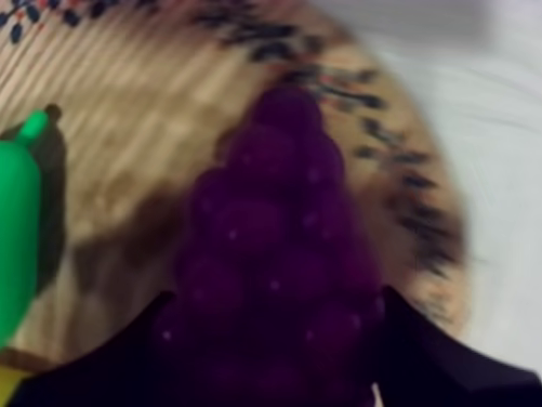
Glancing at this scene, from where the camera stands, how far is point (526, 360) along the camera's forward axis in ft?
0.644

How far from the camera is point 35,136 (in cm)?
12.6

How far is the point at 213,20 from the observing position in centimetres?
13.3

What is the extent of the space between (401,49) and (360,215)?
6.7 centimetres

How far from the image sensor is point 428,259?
0.536 ft

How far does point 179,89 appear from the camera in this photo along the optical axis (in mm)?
139

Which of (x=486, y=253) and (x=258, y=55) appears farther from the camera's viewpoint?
(x=486, y=253)

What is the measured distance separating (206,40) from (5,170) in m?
0.079

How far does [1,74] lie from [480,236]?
0.208 metres

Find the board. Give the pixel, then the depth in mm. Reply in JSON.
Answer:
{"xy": [134, 118], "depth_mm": 140}

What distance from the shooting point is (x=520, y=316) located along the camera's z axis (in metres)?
0.187

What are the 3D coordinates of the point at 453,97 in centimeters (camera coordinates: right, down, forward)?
(7.4, -4.3, 15.5)

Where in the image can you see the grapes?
(275,244)

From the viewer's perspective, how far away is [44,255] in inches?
5.84

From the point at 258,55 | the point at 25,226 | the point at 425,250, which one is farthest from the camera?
the point at 425,250

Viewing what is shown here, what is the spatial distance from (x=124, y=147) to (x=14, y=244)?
0.171ft

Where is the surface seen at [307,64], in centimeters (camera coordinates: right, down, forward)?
(1.2, -4.8, 14.0)

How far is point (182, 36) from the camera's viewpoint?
0.133m
